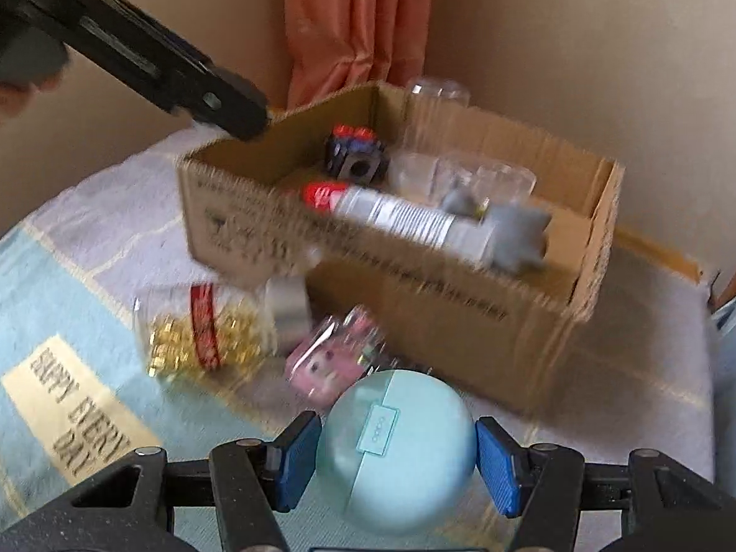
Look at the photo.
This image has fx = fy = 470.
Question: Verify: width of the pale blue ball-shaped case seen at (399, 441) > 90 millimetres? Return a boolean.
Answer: False

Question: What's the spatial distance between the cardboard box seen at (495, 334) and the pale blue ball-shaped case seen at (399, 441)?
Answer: ~10.6 centimetres.

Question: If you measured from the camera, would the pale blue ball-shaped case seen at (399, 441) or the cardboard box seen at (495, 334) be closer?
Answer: The pale blue ball-shaped case.

